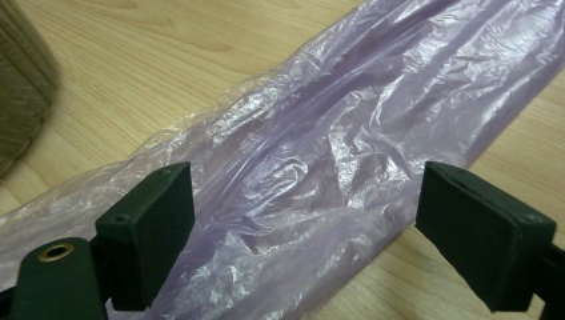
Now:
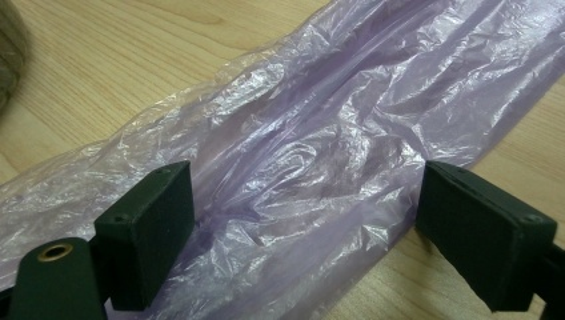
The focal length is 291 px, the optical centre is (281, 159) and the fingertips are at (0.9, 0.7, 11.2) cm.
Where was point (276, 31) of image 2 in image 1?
[278, 55]
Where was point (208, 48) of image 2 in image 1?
[216, 73]
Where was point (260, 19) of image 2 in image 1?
[263, 45]
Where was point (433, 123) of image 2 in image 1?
[417, 140]
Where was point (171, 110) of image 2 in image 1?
[178, 133]
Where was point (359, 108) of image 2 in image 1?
[348, 127]
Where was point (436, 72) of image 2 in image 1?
[420, 93]
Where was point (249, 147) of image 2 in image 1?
[247, 162]
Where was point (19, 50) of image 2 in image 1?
[50, 79]
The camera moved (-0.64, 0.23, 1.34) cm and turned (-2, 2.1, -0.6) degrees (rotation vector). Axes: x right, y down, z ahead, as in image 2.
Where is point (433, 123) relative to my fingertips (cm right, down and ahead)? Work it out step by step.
Same point in image 1: (417, 140)
Lens distortion: small
Corrected for the turn = (417, 140) rotated by (2, -2.1, 0.6) degrees = (405, 132)
Shift in x = 405 − 433 = -28 px
Pixels from centre = 405 − 281 = 124 px
Depth = (focal length × move right − pixels from centre × move ahead) / shift = (291 × (-0.64) − 124 × 1.34) / (-28) = (-186.24 − 166.16) / (-28) = -352.4 / (-28) = 12.6 cm
Right of the camera = (x − centre x) × depth / focal length = (433 − 281) × 12.6 / 291 = 6.6 cm
Down from the camera = (y − centre y) × depth / focal length = (123 − 159) × 12.6 / 291 = -1.6 cm
Offset = (right, down, depth) − fingertips = (6.6, -1.6, 12.6) − (0.9, 0.7, 11.2) = (5.7, -2.3, 1.4) cm
Between the fingers? no
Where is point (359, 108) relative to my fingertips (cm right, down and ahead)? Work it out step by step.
Same point in image 1: (348, 127)
Lens distortion: small
Corrected for the turn = (348, 127) rotated by (2, -2.1, 0.6) degrees = (338, 118)
Shift in x = 338 − 359 = -21 px
Pixels from centre = 338 − 281 = 57 px
Depth = (focal length × move right − pixels from centre × move ahead) / shift = (291 × (-0.64) − 57 × 1.34) / (-21) = (-186.24 − 76.38) / (-21) = -262.62 / (-21) = 12.5 cm
Right of the camera = (x − centre x) × depth / focal length = (359 − 281) × 12.5 / 291 = 3.4 cm
Down from the camera = (y − centre y) × depth / focal length = (108 − 159) × 12.5 / 291 = -2.2 cm
Offset = (right, down, depth) − fingertips = (3.4, -2.2, 12.5) − (0.9, 0.7, 11.2) = (2.5, -2.9, 1.3) cm
Between the fingers? no
